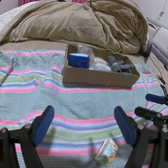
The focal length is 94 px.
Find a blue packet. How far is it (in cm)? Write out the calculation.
Position in the image: (78, 60)
Endpoints: (68, 59), (89, 61)
Size in the image = √((89 − 68)² + (61 − 59)²) = 21 px
True size ≈ 5.9 cm
Depth = focal length × true size ÷ size in the image = 94 × 5.9 ÷ 21 = 26.4 cm
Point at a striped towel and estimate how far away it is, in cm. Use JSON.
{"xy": [23, 91], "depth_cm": 22.8}
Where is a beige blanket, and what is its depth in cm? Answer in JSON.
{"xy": [76, 24], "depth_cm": 43.0}
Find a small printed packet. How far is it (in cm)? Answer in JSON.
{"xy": [107, 152], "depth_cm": 16.1}
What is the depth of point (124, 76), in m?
0.269
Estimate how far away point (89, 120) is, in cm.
23.3
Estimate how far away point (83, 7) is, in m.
0.553
